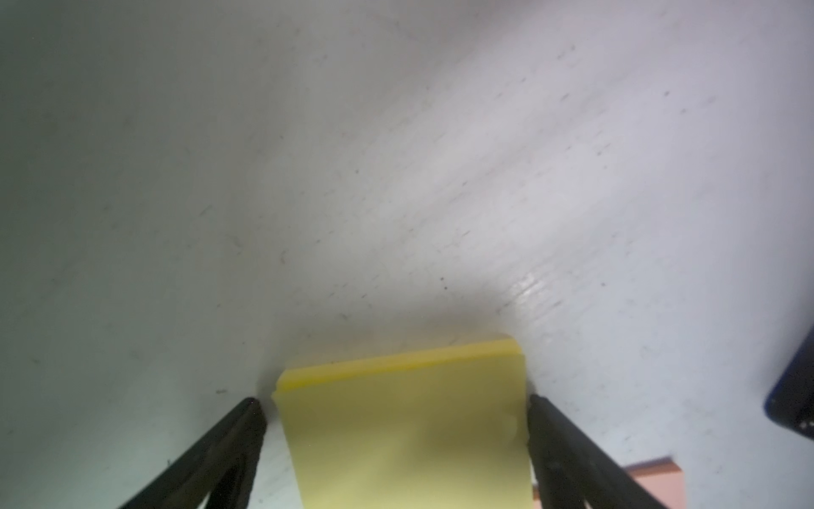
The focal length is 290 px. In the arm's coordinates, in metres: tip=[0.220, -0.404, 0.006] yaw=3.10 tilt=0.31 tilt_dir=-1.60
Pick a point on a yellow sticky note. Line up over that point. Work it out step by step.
Yellow sticky note: pixel (405, 430)
Going straight down, the gripper lands at: (402, 412)
Gap right in the image ~ 0.001 m
Gap up in the image ~ 0.004 m
Image right, in the arm's axes = (cos(yaw), sin(yaw)) = (cos(3.10), sin(3.10)) = (-0.999, 0.042)
Image up, in the arm's axes = (-sin(yaw), cos(yaw)) = (-0.042, -0.999)
Move = gap right * image right + gap up * image up = 0.001 * (-0.999, 0.042) + 0.004 * (-0.042, -0.999) = (-0.001, -0.004) m
Goal = tip + move = (0.220, -0.404) + (-0.001, -0.004) = (0.219, -0.408) m
Distance to move = sqrt((-0.001)**2 + (-0.004)**2) = 0.004 m
Lined up before the move (within 0.02 m)? 0.004 < 0.02, so yes
